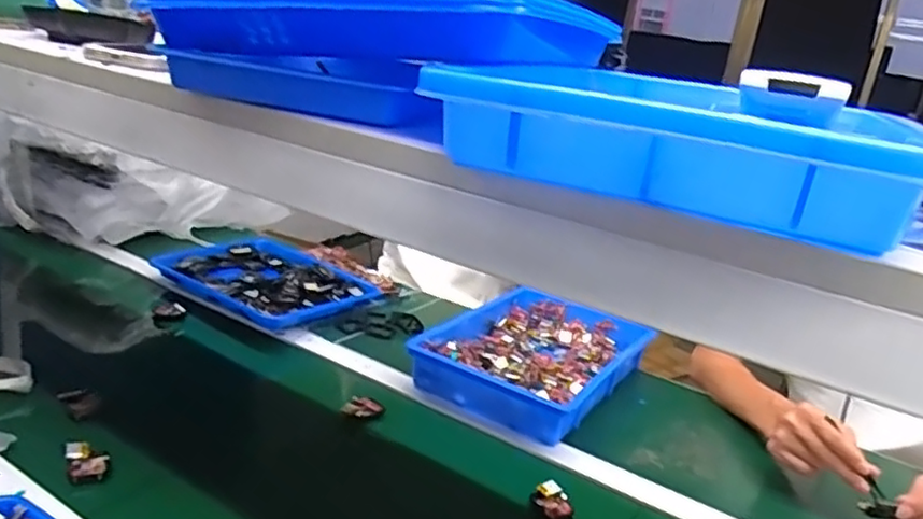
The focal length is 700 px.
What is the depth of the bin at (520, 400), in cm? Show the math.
Edges: (406, 345), (656, 332)
True size ≈ 37.8 cm
Size in the image = √((656 - 406)² + (345 - 332)²) = 250 px
Distance = focal length · true size / size in the image = 700 · 37.8 / 250 = 105.8 cm
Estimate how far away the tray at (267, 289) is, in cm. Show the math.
Edges: (151, 259), (383, 295)
True size ≈ 40.6 cm
Size in the image = √((383 - 151)² + (295 - 259)²) = 235 px
Distance = focal length · true size / size in the image = 700 · 40.6 / 235 = 120.9 cm
